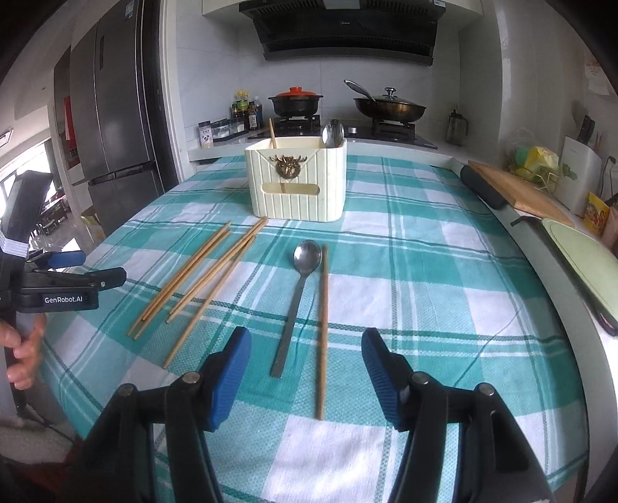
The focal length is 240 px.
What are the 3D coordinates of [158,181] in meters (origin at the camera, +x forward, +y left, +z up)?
(0.890, 0.678, 0.398)

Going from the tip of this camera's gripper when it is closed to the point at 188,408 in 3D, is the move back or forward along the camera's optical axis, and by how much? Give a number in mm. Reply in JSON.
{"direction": "back", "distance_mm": 72}

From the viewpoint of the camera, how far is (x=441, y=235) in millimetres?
351

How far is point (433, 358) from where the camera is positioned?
7.47 inches

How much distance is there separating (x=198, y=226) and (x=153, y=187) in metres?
0.798

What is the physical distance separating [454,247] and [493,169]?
0.421 m

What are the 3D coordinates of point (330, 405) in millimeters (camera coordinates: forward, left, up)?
(166, -20, -110)

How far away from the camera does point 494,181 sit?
0.387m

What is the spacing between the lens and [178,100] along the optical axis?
0.675m

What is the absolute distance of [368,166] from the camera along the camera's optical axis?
0.657 m

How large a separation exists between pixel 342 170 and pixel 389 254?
0.151 meters

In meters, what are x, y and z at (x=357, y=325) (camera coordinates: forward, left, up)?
(0.230, -0.053, -0.058)

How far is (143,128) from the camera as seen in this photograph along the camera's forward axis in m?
0.728

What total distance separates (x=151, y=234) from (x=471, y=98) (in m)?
1.380

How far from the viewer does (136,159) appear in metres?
0.839

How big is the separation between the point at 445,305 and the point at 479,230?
0.243m

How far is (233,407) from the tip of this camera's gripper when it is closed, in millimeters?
104

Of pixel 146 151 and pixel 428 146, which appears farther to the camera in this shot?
pixel 146 151

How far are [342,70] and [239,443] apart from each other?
146.4cm

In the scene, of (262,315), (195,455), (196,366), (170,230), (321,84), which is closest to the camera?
(195,455)

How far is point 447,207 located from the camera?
432 millimetres

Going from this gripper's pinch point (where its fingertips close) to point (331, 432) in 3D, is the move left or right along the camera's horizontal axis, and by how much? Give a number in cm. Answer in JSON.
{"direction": "right", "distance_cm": 1.9}

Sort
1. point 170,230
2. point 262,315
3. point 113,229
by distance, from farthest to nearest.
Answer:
1. point 113,229
2. point 170,230
3. point 262,315

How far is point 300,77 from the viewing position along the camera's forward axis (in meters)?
1.013

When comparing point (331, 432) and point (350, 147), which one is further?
point (350, 147)

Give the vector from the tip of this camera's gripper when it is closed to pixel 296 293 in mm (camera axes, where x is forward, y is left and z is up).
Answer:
(139, 11, 7)
